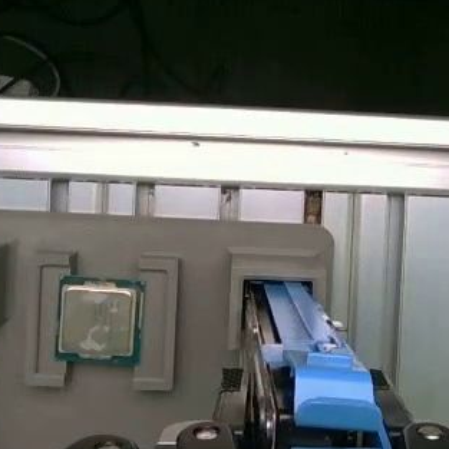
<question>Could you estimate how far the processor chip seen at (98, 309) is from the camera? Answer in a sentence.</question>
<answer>The depth of the processor chip seen at (98, 309) is 24.6 centimetres.</answer>
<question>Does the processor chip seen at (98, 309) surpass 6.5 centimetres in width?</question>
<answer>no</answer>
